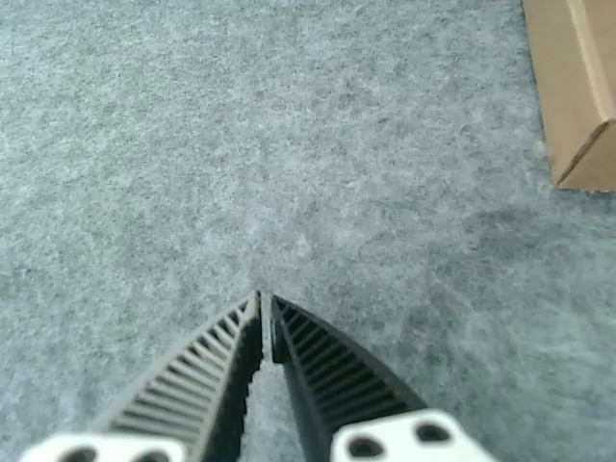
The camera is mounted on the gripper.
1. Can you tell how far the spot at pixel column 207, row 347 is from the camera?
10.6 centimeters
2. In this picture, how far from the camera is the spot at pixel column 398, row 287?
17.4 centimeters
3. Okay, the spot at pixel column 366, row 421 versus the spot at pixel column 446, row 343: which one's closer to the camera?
the spot at pixel column 366, row 421
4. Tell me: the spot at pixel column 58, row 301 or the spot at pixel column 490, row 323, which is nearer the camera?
the spot at pixel column 490, row 323
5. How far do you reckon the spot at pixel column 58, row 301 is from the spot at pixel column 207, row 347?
12.5 centimeters
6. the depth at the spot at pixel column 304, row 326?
11.3 centimeters
